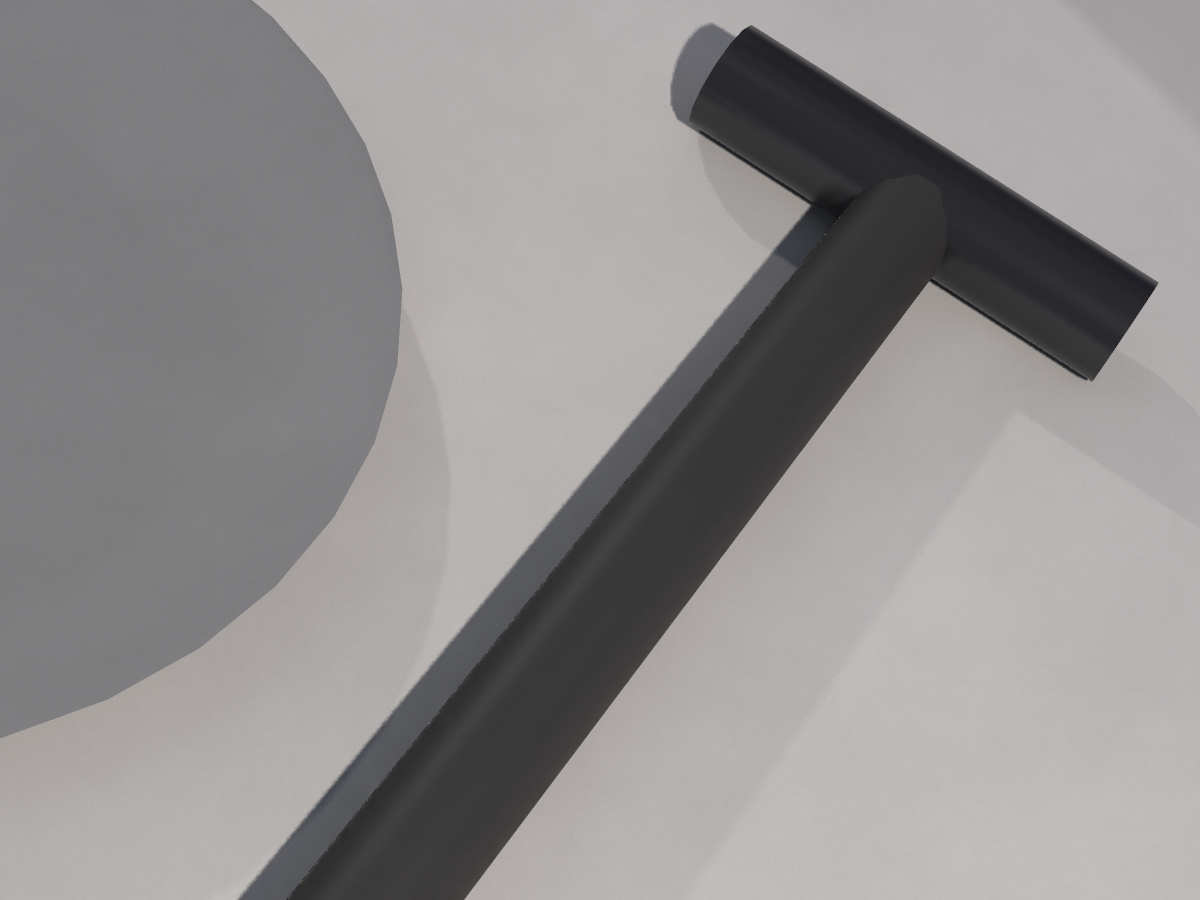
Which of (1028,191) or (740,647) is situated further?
(1028,191)

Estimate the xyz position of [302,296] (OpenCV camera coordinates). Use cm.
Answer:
(-6.1, -3.2, 49.6)

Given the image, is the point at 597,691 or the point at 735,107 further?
the point at 735,107

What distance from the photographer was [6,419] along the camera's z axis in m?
0.475

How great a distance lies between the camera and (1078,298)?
1.752 ft

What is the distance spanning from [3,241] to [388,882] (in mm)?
168

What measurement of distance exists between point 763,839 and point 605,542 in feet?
0.213

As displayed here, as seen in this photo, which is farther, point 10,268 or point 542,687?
point 10,268

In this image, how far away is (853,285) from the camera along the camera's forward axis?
51.8cm

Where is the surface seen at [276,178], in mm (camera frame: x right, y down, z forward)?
(-69, -58, 512)

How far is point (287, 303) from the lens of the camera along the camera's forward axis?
495mm

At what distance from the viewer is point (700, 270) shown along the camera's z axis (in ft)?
1.785

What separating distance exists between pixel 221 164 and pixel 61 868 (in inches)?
6.29

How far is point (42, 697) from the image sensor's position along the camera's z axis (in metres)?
0.427

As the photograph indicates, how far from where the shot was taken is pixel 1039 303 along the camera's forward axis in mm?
537

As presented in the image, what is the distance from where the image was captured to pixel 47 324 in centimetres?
49.0

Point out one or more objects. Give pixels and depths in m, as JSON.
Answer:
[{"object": "hammer", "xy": [726, 449], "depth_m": 0.485}]
